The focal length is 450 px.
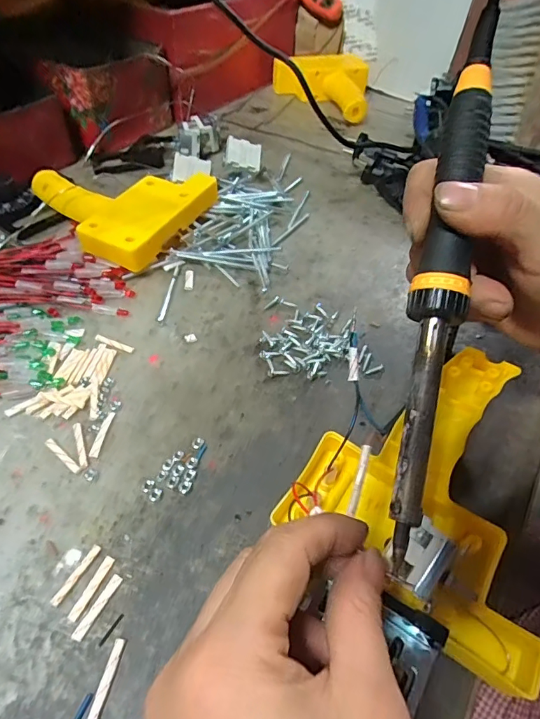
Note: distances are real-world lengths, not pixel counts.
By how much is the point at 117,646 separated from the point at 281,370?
18.0cm

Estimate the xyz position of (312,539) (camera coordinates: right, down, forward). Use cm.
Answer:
(1.4, 6.0, 14.9)

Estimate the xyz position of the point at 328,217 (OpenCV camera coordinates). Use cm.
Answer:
(5.8, -14.0, 44.7)

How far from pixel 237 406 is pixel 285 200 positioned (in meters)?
0.245

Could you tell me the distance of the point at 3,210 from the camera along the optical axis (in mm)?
414

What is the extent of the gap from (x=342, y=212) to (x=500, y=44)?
1.044ft

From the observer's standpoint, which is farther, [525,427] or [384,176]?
[384,176]

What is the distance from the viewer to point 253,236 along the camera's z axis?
41.0cm

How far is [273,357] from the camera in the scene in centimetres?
32.0

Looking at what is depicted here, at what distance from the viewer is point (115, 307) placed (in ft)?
1.129

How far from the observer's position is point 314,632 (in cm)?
16.1

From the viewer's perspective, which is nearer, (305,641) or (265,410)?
(305,641)

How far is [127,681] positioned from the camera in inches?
7.64

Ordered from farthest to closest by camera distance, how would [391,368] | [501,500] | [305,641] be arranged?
[391,368] → [501,500] → [305,641]

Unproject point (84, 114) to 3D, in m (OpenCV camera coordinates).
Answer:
(-0.198, -0.262, 0.482)

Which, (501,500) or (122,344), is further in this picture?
(122,344)

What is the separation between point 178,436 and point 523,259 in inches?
8.01

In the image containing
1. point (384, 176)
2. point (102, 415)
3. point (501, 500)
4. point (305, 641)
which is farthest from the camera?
point (384, 176)

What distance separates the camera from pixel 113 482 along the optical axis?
255 millimetres

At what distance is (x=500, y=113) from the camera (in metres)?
0.544

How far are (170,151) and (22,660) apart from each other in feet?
1.579

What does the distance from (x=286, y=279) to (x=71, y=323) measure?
173mm

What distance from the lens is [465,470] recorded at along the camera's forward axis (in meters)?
0.261
